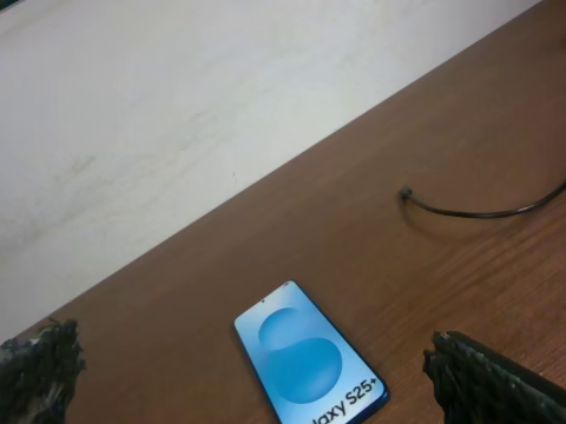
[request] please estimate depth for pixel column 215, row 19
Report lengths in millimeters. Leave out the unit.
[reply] 552
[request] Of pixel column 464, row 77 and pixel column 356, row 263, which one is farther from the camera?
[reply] pixel column 464, row 77
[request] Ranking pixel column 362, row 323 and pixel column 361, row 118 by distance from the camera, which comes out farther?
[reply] pixel column 361, row 118
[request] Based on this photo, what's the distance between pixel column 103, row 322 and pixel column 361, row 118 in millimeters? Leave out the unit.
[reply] 517
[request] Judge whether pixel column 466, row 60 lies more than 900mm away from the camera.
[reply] No
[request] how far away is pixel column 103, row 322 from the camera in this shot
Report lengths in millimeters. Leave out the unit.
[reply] 494
